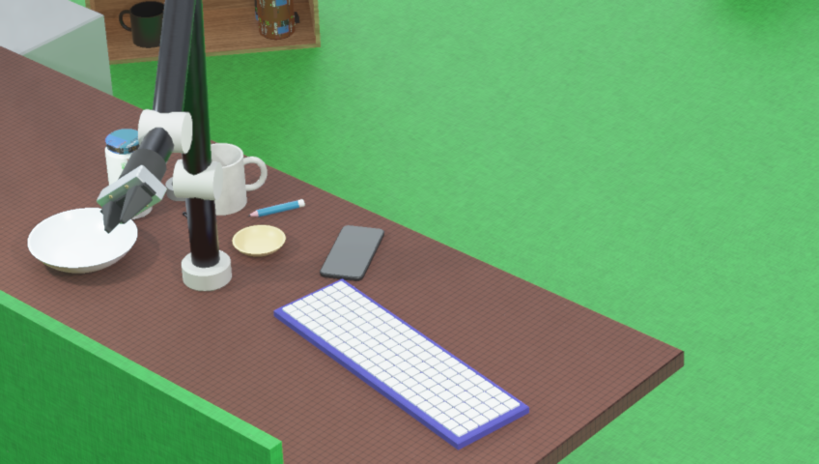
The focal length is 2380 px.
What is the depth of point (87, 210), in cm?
378.1
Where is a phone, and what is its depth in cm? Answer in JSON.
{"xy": [352, 253], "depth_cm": 370.0}
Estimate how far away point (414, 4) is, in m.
5.92
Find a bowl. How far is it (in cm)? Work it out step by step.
Location: (80, 242)
Edge pixels: (28, 241), (134, 241)
Apparent size = 134 - 28 = 106 px
Actual size ≈ 16.6 cm
Depth = focal length · actual size / apparent size = 2380 · 16.6 / 106 = 372.7 cm
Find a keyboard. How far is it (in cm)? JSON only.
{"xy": [402, 363], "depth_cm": 343.2}
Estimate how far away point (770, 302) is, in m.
4.77
